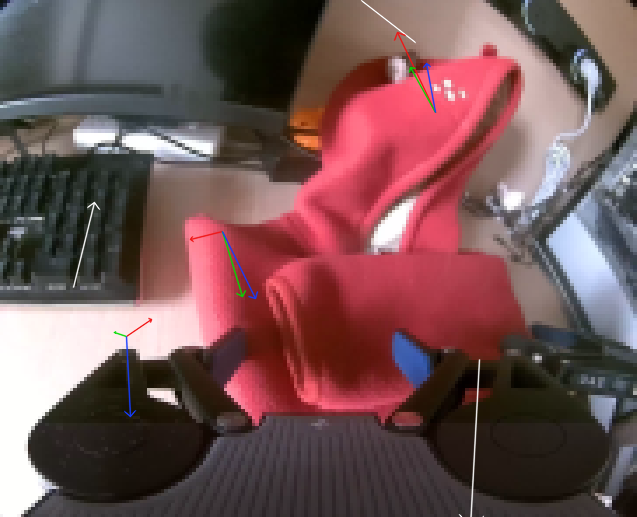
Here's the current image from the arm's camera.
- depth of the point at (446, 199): 9.9 in
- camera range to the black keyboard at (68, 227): 5.6 in
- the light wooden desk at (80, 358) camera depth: 5.1 in
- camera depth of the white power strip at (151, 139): 9.2 in
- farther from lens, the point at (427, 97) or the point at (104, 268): the point at (427, 97)
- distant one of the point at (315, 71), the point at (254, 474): the point at (315, 71)
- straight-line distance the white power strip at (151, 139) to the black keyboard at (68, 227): 5.2 in
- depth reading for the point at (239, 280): 6.2 in
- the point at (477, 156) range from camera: 8.7 in
